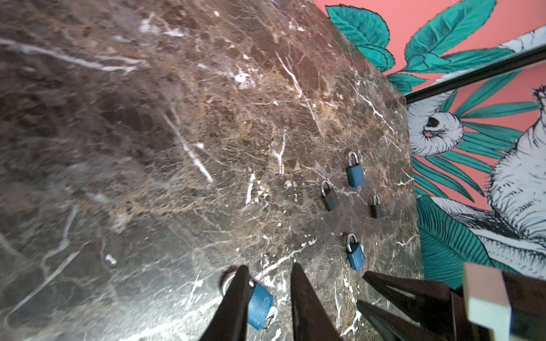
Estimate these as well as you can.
**Which would a vertical shutter slit moving right-to-left across the frame expose first, the blue padlock seen at (355, 172) or the marble?**
The blue padlock.

**Were the marble exchanged with an item placed at the very middle of the picture, in which direction, right or left, would the item be carried?**
Left.

**For 'the gripper does not have the blue padlock seen at (355, 172) on its ___ side' to be accurate in the camera view, which word goes in the blank, right or left?**
Left.

**If the blue padlock seen at (355, 172) and the marble were towed in a line straight toward the camera, would the blue padlock seen at (355, 172) be in front?**
No.

